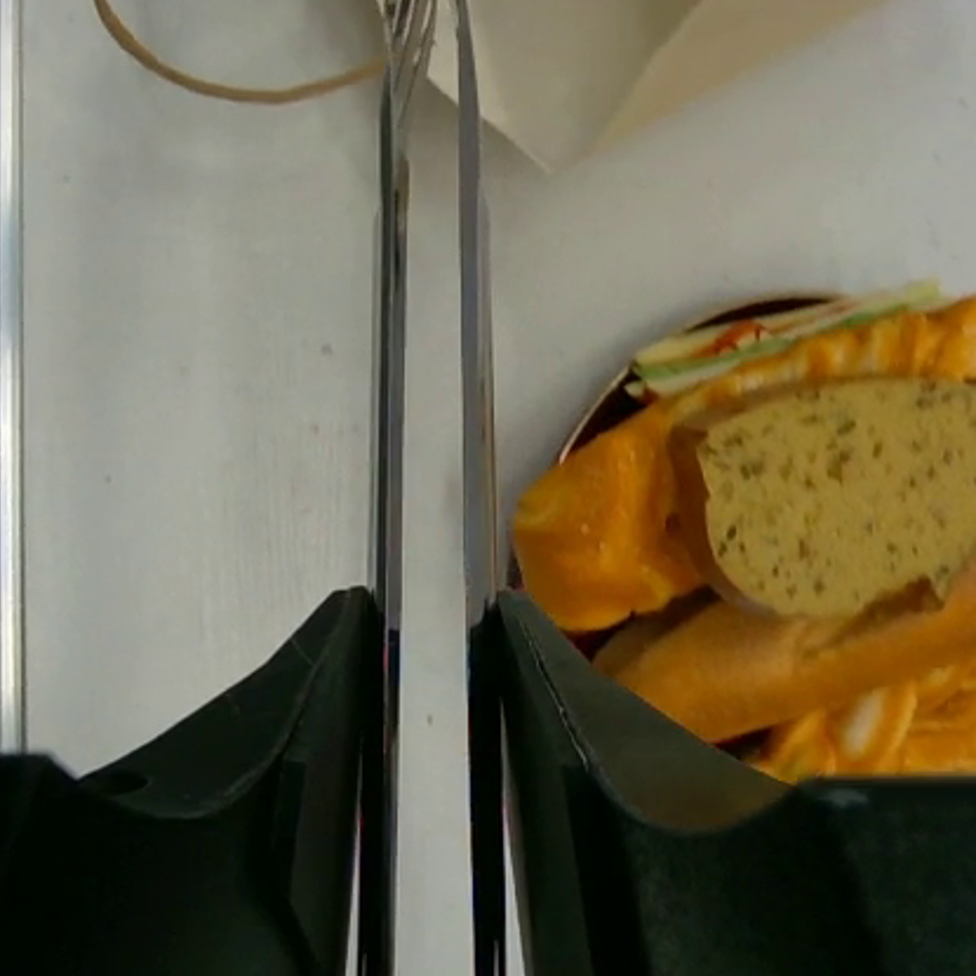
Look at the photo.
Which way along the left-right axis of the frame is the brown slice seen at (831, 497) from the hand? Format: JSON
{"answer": "right"}
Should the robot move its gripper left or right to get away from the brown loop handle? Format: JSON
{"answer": "right"}
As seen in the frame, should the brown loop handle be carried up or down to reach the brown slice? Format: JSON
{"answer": "down"}
